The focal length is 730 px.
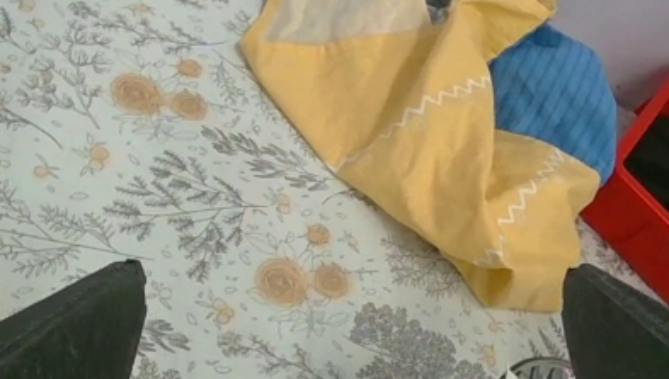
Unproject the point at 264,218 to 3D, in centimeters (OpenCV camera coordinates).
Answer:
(-5.2, 2.2, 55.2)

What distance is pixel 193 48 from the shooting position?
0.61 metres

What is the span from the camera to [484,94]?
0.61 meters

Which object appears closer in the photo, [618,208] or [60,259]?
[60,259]

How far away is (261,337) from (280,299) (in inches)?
1.31

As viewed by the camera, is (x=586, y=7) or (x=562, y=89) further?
(x=586, y=7)

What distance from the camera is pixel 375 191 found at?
59.0 centimetres

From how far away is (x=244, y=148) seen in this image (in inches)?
22.82

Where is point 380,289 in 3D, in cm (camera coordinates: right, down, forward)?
(3.6, 7.7, 56.4)

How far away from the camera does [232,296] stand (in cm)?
50.4

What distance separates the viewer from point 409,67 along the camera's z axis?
616 millimetres

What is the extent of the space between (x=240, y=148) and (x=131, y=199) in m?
0.10

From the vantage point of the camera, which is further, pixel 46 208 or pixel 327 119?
pixel 327 119

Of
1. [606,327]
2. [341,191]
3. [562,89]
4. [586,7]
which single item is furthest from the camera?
[586,7]

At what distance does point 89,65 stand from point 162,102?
6.0 cm

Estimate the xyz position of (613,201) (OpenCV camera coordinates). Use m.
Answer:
(0.265, 0.011, 0.683)

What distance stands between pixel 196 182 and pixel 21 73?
5.69 inches

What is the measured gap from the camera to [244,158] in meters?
0.57

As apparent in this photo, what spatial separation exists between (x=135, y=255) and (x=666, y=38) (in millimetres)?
659

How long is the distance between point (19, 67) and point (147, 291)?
19.1cm

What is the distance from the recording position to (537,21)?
2.086 ft

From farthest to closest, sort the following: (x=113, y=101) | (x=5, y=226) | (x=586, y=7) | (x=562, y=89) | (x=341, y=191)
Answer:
(x=586, y=7), (x=562, y=89), (x=341, y=191), (x=113, y=101), (x=5, y=226)

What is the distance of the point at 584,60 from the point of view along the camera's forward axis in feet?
2.26
